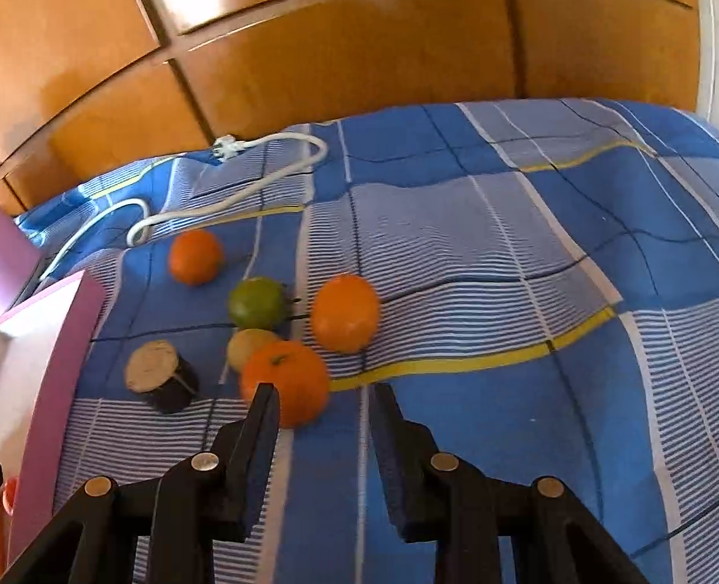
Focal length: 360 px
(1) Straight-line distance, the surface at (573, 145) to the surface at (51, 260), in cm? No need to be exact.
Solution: 61
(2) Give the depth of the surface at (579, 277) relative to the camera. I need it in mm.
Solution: 174
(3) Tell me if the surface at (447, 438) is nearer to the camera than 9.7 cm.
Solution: no
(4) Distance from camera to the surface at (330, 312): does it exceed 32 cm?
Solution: no
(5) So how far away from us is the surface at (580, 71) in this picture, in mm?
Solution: 341
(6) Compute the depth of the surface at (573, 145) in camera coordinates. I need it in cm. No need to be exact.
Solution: 27
